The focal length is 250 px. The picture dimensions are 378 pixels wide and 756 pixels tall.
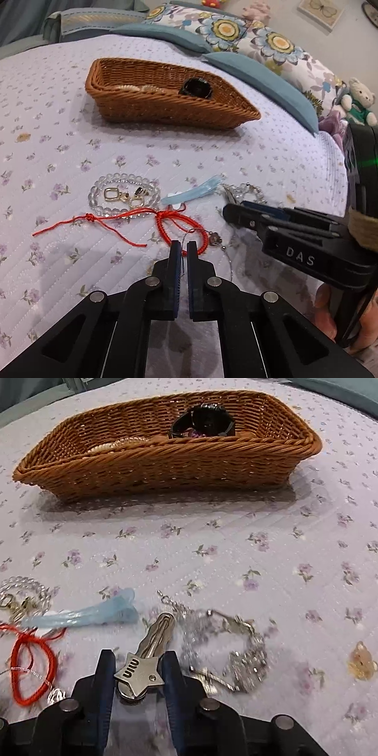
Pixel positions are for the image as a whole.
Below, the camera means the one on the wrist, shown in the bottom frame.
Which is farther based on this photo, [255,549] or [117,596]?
[255,549]

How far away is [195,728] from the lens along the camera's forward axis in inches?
2.68

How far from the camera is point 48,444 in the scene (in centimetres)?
23.6

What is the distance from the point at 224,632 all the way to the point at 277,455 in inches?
5.13

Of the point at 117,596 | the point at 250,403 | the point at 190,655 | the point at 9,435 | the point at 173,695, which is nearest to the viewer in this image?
the point at 173,695

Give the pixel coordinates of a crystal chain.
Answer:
(236,644)

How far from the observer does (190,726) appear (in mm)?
68

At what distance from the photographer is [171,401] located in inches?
11.04

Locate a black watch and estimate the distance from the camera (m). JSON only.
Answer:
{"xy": [205, 422], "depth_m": 0.238}

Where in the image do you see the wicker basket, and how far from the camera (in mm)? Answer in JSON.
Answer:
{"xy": [167, 459], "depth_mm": 175}

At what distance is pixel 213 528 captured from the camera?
0.190 metres

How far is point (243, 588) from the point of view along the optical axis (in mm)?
152

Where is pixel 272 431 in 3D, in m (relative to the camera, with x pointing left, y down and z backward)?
(-0.102, -0.154, -0.244)

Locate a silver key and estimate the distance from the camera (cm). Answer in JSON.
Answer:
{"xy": [145, 663], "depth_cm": 11.5}

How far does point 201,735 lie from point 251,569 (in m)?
0.114

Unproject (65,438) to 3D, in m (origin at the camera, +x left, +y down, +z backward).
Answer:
(0.150, -0.175, -0.267)

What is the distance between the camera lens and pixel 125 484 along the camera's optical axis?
0.215m

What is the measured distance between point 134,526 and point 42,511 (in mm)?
116

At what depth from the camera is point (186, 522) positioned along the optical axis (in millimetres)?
197

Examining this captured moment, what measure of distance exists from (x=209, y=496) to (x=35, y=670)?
19.5cm

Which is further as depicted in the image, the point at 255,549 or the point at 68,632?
the point at 255,549
